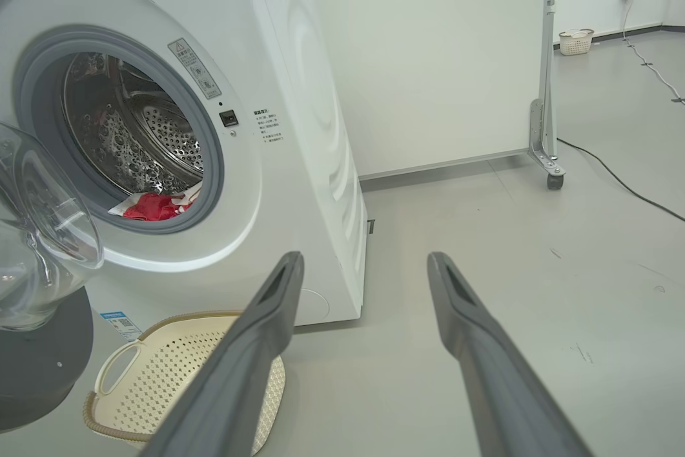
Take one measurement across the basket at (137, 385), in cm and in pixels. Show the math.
Actual size ≈ 24.0 cm
Endpoints: (102, 435), (190, 314)
Apparent size = √((190 − 102)² + (435 − 314)²) = 150 px
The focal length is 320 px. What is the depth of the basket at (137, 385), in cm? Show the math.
Depth = focal length × actual size ÷ apparent size = 320 × 24.0 ÷ 150 = 51.2 cm
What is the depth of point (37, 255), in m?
0.341
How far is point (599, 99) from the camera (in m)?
1.440
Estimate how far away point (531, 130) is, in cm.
99.2
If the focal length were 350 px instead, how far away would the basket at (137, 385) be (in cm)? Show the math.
Depth = focal length × actual size ÷ apparent size = 350 × 24.0 ÷ 150 = 56.0 cm
